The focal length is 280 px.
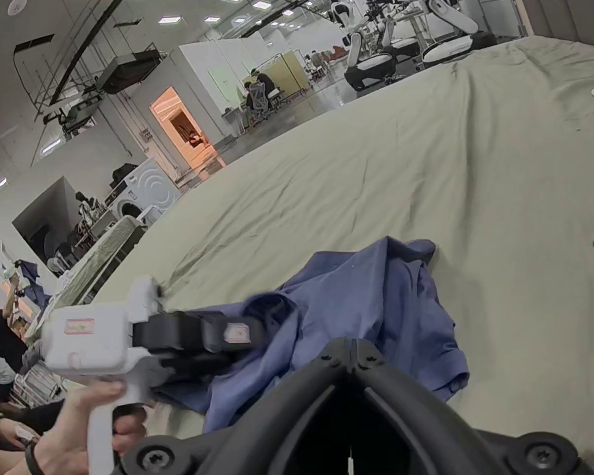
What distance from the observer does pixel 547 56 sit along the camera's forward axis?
40.0 cm

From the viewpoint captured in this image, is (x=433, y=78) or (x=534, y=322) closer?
(x=534, y=322)

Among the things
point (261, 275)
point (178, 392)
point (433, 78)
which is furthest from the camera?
point (433, 78)

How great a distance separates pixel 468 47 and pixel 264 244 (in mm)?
2452

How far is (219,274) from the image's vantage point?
47.2 centimetres

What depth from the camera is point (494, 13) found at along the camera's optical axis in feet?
7.183

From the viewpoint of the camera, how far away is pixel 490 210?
23.6 centimetres

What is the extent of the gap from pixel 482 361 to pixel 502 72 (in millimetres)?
681

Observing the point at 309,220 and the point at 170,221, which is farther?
the point at 170,221

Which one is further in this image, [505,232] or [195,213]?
[195,213]

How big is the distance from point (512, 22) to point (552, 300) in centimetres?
383.5

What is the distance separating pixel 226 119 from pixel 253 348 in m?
7.995

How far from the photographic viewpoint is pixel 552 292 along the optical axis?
0.144 metres

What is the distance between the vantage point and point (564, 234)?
16.3 cm

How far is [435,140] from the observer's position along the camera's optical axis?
40.2 cm

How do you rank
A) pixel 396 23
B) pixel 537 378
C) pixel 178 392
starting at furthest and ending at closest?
pixel 396 23 > pixel 178 392 > pixel 537 378

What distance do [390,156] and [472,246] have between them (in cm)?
27.0

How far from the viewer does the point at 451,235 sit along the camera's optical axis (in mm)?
248

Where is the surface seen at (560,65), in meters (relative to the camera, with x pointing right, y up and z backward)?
(0.554, 0.379, -0.337)

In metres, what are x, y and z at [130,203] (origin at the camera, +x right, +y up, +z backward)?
(-1.850, 0.344, -2.771)

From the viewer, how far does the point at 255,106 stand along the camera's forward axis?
6875mm

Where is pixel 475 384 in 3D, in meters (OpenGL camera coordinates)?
(0.113, -0.101, -0.143)

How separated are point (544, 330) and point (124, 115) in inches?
364.34
